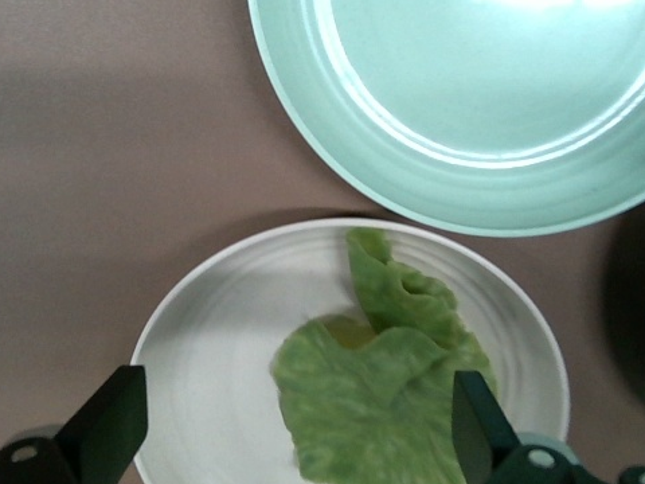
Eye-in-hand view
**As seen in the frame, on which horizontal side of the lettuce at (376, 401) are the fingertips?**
Left.

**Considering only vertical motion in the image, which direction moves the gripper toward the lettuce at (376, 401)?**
Down.

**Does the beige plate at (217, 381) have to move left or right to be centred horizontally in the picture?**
Right.

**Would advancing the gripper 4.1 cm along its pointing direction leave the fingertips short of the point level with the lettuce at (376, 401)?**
Yes.

